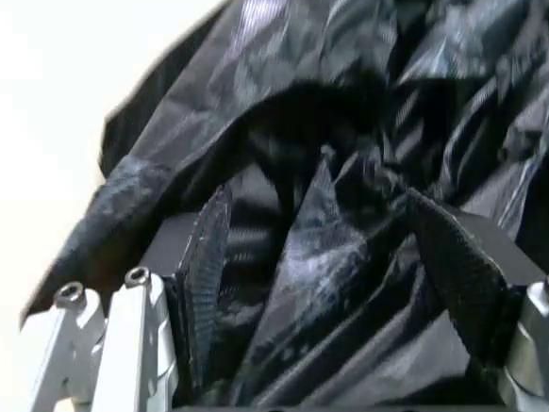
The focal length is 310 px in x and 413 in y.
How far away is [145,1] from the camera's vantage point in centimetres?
33.6

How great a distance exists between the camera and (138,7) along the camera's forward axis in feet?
1.11

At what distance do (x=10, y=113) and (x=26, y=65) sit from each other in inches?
1.79

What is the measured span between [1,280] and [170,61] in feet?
0.85

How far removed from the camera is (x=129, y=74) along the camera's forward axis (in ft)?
1.09

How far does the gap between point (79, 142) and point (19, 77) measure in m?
0.10

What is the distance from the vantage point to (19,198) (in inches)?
13.46

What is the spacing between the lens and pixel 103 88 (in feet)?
1.10

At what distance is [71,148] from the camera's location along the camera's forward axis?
336 millimetres

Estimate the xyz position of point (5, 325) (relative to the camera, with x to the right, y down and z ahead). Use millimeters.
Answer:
(-288, 96, 331)

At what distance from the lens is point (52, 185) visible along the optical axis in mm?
336

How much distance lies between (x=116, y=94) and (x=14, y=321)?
0.692ft

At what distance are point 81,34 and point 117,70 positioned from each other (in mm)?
60

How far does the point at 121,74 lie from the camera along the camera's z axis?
334 mm

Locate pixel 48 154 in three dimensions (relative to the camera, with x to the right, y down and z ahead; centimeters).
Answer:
(-25.0, -4.3, 34.0)

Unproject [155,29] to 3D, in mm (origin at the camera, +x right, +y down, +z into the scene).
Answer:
(-129, -143, 331)

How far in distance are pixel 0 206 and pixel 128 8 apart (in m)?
0.22

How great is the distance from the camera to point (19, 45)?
359 millimetres
